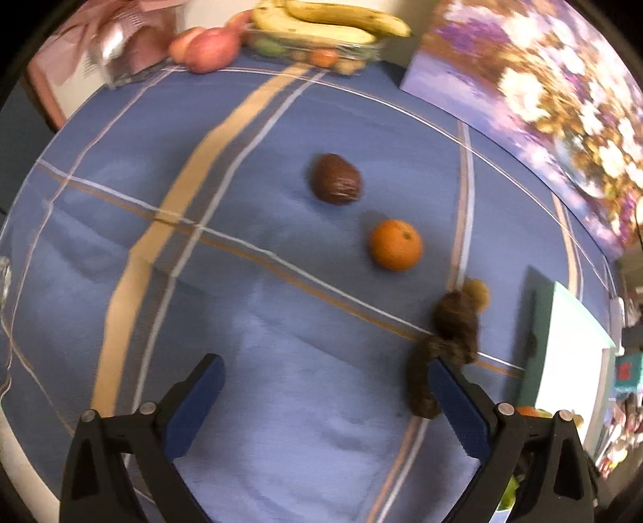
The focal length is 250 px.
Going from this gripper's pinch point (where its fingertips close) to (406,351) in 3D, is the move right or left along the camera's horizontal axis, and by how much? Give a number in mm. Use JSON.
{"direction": "right", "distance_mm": 56}

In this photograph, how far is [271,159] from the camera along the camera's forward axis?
0.180 meters

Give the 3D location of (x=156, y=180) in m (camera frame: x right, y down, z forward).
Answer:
(-0.146, -0.088, 0.163)

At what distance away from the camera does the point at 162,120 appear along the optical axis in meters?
0.182

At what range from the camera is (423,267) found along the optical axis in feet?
0.578

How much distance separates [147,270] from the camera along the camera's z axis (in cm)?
14.5

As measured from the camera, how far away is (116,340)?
129 mm

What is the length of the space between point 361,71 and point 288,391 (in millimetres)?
382

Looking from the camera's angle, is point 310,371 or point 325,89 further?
point 325,89

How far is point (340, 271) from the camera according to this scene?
166mm

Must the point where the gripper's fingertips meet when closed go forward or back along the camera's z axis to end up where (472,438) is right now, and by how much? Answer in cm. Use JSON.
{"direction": "back", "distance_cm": 6.9}

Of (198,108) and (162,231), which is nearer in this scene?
(162,231)

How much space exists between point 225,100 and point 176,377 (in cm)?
26.5

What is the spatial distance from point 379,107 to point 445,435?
32.2 centimetres

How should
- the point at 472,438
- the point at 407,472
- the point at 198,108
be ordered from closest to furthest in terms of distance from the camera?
the point at 472,438 → the point at 407,472 → the point at 198,108

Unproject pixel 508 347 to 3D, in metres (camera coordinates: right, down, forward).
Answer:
(0.165, 0.059, 0.171)

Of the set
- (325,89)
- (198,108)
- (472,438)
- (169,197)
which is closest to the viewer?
(472,438)

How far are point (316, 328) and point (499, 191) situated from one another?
249mm

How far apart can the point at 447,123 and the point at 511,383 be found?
0.301 m

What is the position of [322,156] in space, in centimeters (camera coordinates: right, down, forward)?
(-0.2, -9.6, 17.1)

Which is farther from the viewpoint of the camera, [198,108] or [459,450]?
[198,108]

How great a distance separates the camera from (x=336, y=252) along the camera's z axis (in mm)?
169

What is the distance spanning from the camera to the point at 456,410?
0.252 ft

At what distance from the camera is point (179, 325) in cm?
14.1

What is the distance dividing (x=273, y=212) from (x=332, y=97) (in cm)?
16.4

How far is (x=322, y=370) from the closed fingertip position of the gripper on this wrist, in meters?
0.027

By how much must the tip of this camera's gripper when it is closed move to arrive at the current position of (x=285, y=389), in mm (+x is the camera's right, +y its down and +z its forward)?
(-24, 32, 11)
